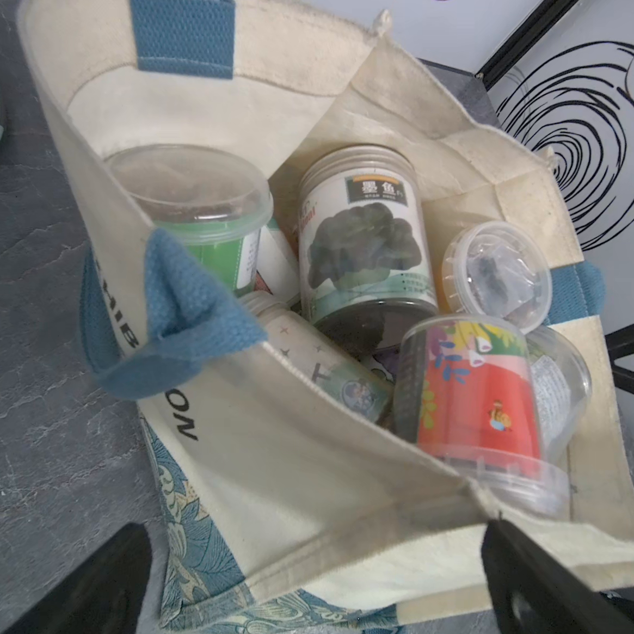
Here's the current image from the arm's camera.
Prompt: The gripper needs to line up with the red-label jar seen at (474, 395); what side-to-side move does that take?
Response: 5.8 centimeters right

Prompt: The red-label jar seen at (474, 395): still ahead of the fingertips after they advance 9 centimeters in the direction they face? Return a boolean.
Response: false

Prompt: how much further does the gripper need to advance to be level with the tall dark-label jar seen at (360, 244)
Response: approximately 14.5 centimeters

Prompt: If the gripper were to line up with the tall dark-label jar seen at (360, 244), would it shift left or right?
Response: right

